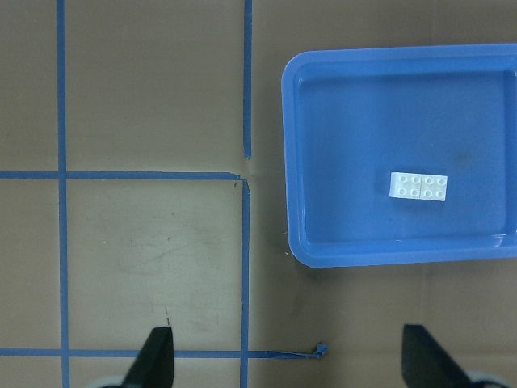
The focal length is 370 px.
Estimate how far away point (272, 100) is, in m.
0.489
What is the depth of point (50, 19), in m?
0.480
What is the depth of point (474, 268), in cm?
50.4
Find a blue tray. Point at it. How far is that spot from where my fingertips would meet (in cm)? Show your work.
Where the fingertips would meet: pixel (289, 329), depth: about 16.0 cm
Blue tray: pixel (370, 113), depth: about 49.0 cm
Ahead = object depth - fingertip depth = 49.0 - 16.0 = 33.0 cm
Right of the fingertips: about 13.1 cm
Down from the fingertips: about -16.5 cm
Distance = sqrt(ahead^2 + right^2 + down^2) = sqrt(33.0^2 + 13.1^2 + (-16.5)^2) = 39.2 cm
